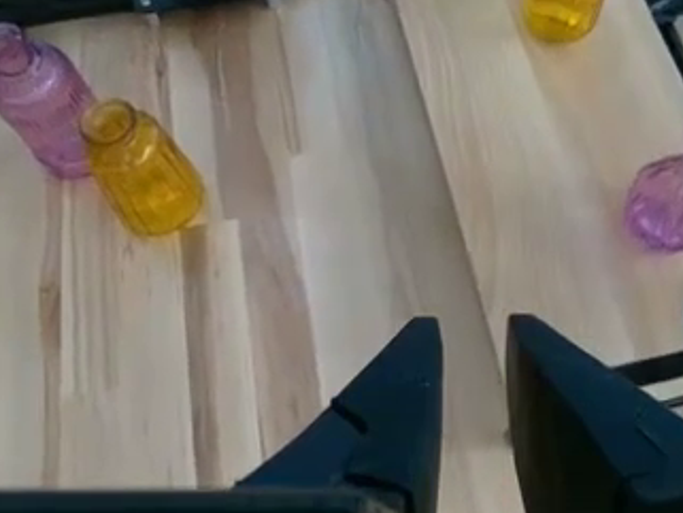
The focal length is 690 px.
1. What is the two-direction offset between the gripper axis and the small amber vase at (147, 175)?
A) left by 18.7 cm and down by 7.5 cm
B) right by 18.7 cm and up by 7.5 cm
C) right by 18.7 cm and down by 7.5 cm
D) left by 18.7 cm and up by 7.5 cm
A)
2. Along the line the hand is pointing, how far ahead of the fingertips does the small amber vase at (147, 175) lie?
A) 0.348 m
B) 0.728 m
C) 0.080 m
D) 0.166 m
A)
